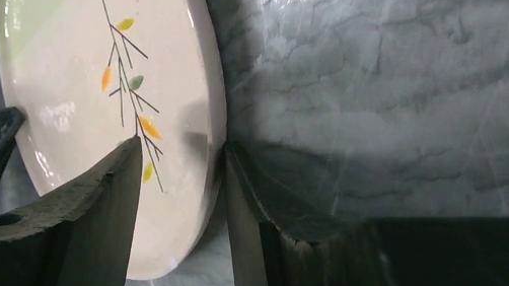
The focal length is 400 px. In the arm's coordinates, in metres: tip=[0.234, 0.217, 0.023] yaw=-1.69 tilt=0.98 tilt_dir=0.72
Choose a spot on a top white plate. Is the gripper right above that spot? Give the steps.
Top white plate: at (107, 44)
Spot straight below the gripper: (200, 143)
Error right in the picture: about -0.062 m
Error up in the picture: about 0.032 m
Picture right, in the arm's axes = (cos(yaw), sin(yaw)) = (cos(-1.69), sin(-1.69)) = (-0.119, -0.993)
Picture up, in the arm's axes = (-sin(yaw), cos(yaw)) = (0.993, -0.119)
Move = error right * picture right + error up * picture up = -0.062 * (-0.119, -0.993) + 0.032 * (0.993, -0.119) = (0.039, 0.058) m
Goal = tip + move = (0.234, 0.217) + (0.039, 0.058) = (0.273, 0.275) m
Distance to move = sqrt(0.039^2 + 0.058^2) = 0.070 m
Lined up (within 0.02 m)? 0.070 >= 0.02, so no
